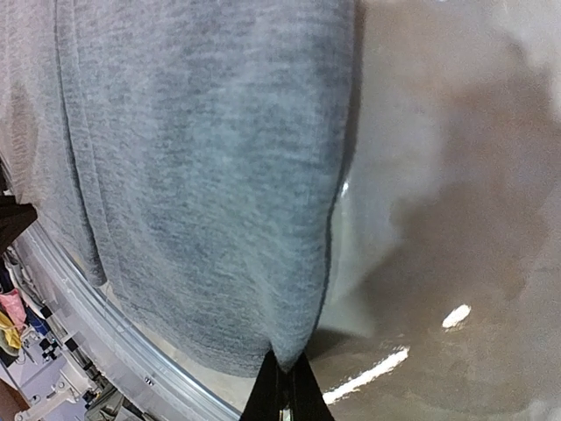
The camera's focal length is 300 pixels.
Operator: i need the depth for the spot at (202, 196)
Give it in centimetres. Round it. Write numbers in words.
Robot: eight centimetres
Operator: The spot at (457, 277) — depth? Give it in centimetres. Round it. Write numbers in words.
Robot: six centimetres
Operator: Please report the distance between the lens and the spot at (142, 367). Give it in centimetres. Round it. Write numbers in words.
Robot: twenty-two centimetres
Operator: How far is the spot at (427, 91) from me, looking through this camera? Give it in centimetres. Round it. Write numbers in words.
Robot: four centimetres
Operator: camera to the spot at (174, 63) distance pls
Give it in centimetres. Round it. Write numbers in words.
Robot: six centimetres
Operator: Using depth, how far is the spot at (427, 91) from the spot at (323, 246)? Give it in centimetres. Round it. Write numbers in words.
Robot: four centimetres
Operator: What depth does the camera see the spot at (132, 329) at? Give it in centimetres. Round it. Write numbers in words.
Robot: nineteen centimetres
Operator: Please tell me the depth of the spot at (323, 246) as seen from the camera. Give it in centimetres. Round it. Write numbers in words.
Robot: seven centimetres
